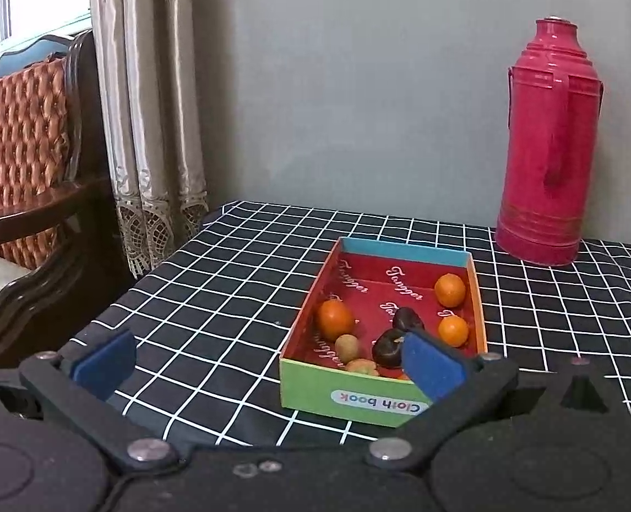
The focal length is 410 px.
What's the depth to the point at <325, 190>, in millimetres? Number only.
806
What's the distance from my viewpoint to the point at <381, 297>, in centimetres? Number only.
51.2
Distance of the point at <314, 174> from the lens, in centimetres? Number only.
80.0
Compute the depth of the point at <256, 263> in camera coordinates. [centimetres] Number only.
59.8
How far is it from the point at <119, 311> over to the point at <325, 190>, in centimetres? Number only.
47.1
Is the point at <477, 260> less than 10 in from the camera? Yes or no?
No.
